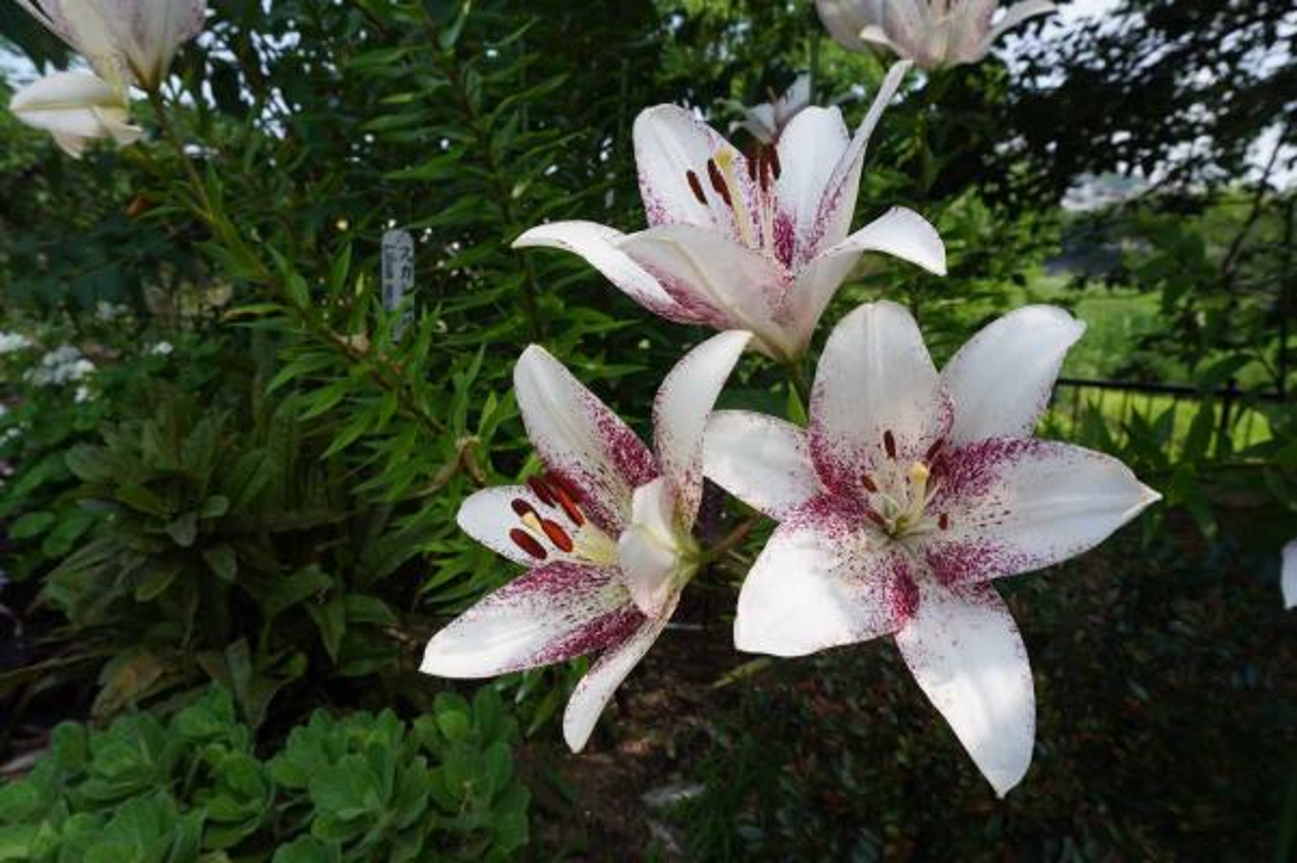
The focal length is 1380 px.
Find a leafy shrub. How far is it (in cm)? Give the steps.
Pixel: (227, 559)
Edge pixels: (98, 533), (378, 585)
Size in pixels = √((378 - 98)² + (585 - 533)²) = 285 px
True size ≈ 28.2 cm
Distance from the camera = focal length · true size / size in pixels = 1380 · 28.2 / 285 = 136.5 cm
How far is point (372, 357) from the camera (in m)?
0.773
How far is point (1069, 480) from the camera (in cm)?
47.6
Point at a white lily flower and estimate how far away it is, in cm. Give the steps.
Pixel: (920, 510)
Edge pixels: (907, 311), (1002, 795)
Size in pixels = √((1002 - 907)² + (795 - 311)²) = 493 px
True size ≈ 17.4 cm
Distance from the camera = focal length · true size / size in pixels = 1380 · 17.4 / 493 = 48.7 cm
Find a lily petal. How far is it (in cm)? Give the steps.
Pixel: (1026, 508)
Edge pixels: (931, 536), (1142, 484)
Size in pixels = √((1142 - 931)² + (536 - 484)²) = 217 px
True size ≈ 7.6 cm
Distance from the camera = focal length · true size / size in pixels = 1380 · 7.6 / 217 = 48.3 cm
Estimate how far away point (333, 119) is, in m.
1.101
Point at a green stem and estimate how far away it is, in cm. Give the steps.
Pixel: (275, 283)
Edge pixels: (149, 93), (434, 434)
Size in pixels = √((434 - 149)² + (434 - 93)²) = 444 px
True size ≈ 22.6 cm
Distance from the camera = focal length · true size / size in pixels = 1380 · 22.6 / 444 = 70.2 cm
